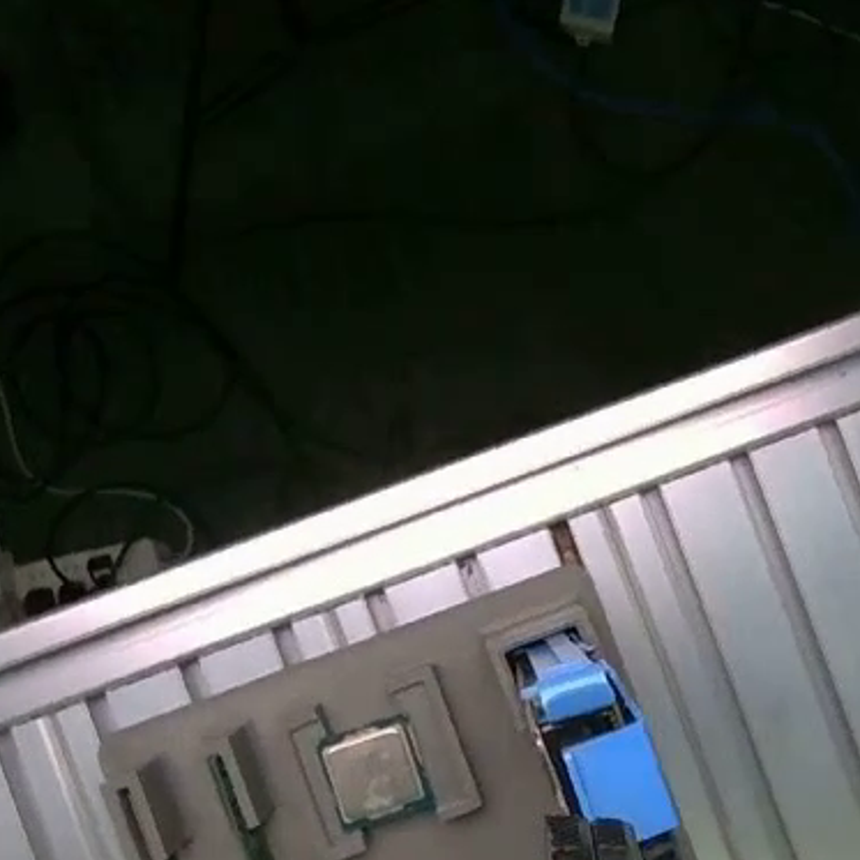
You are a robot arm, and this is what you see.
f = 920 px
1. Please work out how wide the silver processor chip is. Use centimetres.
roughly 3.3 cm
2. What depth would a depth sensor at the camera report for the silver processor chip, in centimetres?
roughly 34.7 cm
